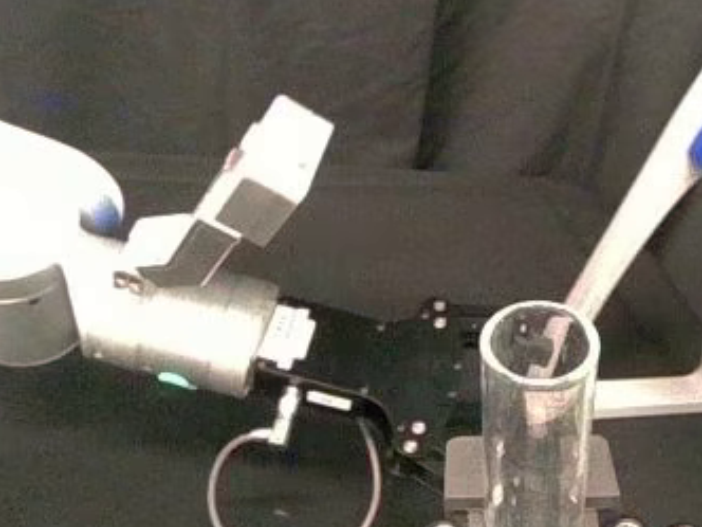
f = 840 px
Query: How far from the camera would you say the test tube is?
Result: approx. 14.2 cm
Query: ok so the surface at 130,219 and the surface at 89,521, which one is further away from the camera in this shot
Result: the surface at 130,219
